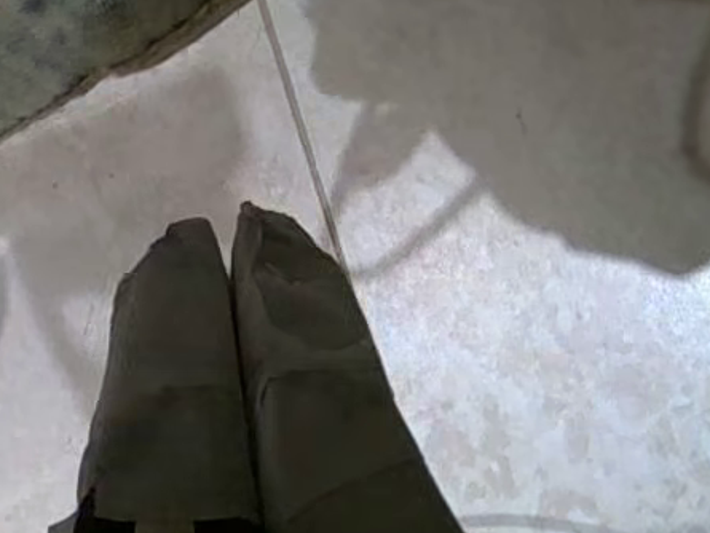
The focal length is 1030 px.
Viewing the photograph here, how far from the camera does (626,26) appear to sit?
42.5cm

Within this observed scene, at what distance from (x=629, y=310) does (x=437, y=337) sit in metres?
0.077

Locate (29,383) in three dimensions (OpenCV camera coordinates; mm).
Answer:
(-171, 62, 522)

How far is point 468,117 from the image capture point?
44.5 cm

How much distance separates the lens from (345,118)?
1.497 ft

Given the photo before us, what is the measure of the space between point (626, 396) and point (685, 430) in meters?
0.025

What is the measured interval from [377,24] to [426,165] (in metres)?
0.062

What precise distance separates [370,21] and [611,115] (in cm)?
10.3

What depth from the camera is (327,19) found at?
450mm

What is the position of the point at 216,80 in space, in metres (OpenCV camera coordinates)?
(-0.064, -0.084, 0.467)

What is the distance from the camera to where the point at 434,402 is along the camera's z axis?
1.547 feet

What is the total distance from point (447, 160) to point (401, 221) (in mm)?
32

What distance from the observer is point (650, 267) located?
439 mm

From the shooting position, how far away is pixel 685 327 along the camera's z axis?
441mm

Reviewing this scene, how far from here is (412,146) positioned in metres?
0.452

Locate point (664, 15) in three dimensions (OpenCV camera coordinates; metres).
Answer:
(0.113, -0.094, 0.421)

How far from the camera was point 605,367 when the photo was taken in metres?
0.451

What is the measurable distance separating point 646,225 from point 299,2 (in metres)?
0.169
